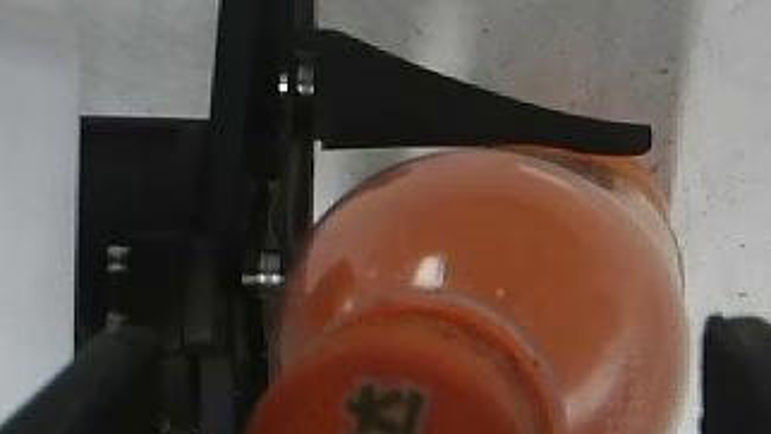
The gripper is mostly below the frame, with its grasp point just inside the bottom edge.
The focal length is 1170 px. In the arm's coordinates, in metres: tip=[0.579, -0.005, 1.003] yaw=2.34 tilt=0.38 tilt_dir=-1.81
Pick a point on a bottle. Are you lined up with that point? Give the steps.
Bottle: at (472, 396)
Going straight down, the gripper lands at: (432, 414)
Offset right in the image ≈ 0.006 m
Offset up in the image ≈ 0.006 m
Image right, in the arm's axes = (cos(yaw), sin(yaw)) = (cos(2.34), sin(2.34)) = (-0.696, 0.718)
Image up, in the arm's axes = (-sin(yaw), cos(yaw)) = (-0.718, -0.696)
Move = offset right × image right + offset up × image up = 0.006 × (-0.696, 0.718) + 0.006 × (-0.718, -0.696) = (-0.008, 0.000) m
New position = tip + move = (0.579, -0.005) + (-0.008, 0.000) = (0.571, -0.005) m
Distance to move = √((-0.008)² + 0.000²) = 0.008 m
Lined up (within 0.02 m)? 0.008 < 0.02, so yes
